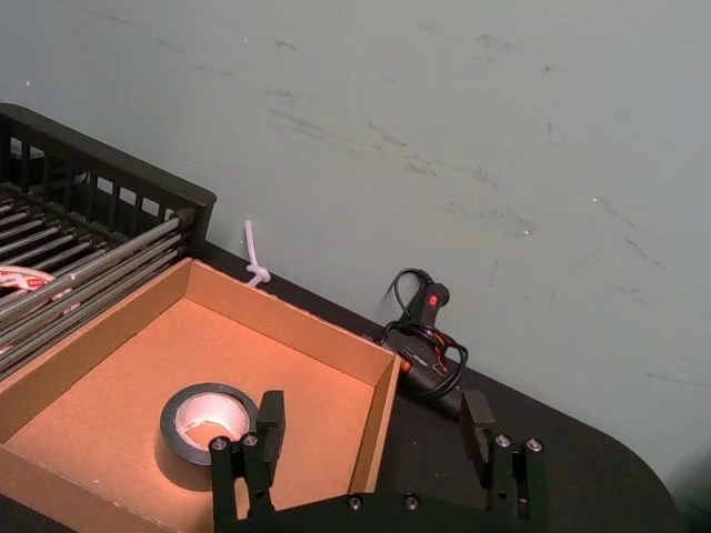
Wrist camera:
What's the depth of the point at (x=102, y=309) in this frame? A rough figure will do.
~29 cm.

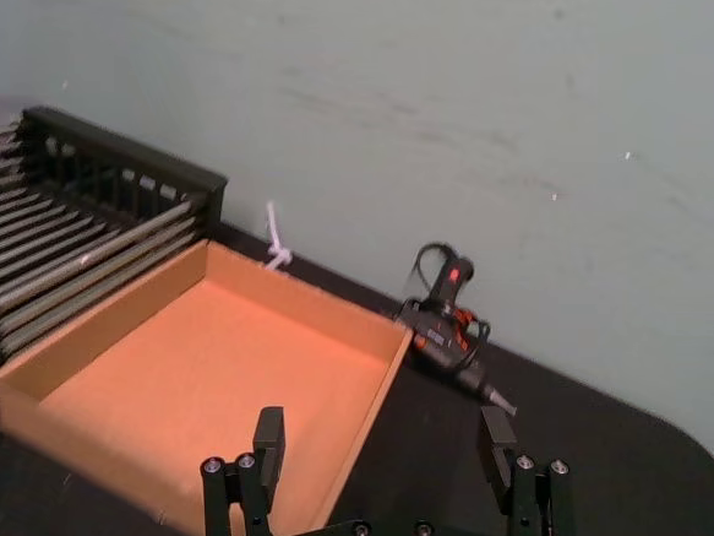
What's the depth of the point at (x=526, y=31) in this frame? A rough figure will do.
~37 cm.

